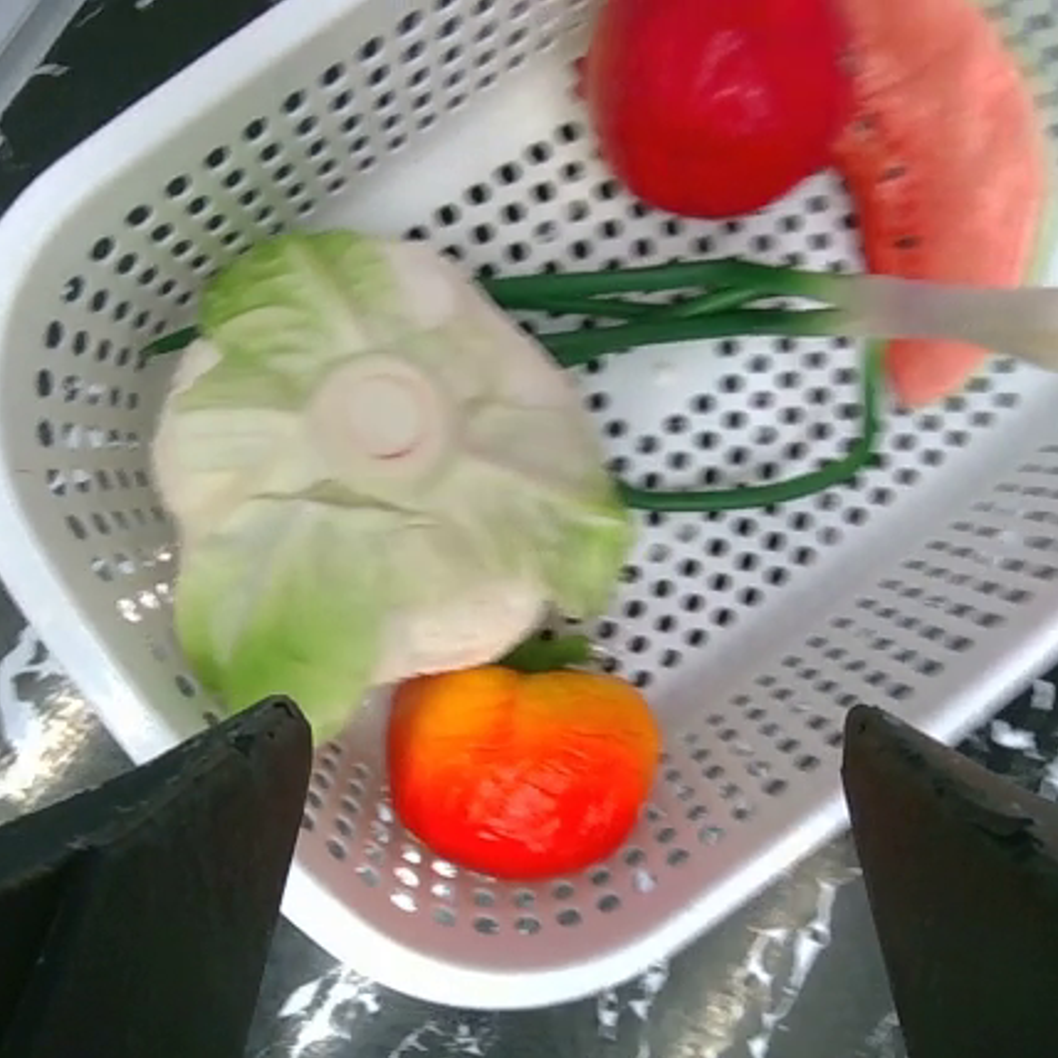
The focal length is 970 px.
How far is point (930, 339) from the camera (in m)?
0.316
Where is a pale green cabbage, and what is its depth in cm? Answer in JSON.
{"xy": [386, 490], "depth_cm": 22.9}
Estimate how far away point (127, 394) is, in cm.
26.6
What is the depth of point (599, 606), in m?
0.277
